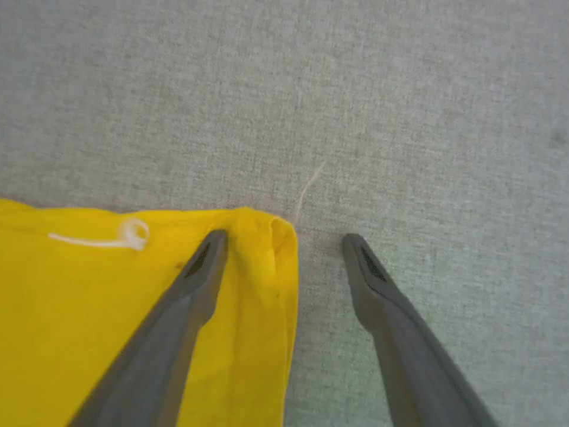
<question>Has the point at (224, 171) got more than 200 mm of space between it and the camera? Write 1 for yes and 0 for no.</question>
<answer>0</answer>
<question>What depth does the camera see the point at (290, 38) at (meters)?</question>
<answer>Approx. 0.108 m</answer>
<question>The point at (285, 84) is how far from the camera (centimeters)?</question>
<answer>Approx. 10.6 cm</answer>
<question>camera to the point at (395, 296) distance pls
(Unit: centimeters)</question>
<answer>Approx. 7.8 cm</answer>
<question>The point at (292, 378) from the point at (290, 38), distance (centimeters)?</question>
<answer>Approx. 12.1 cm</answer>
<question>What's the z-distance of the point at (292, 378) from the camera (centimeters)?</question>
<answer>Approx. 9.9 cm</answer>
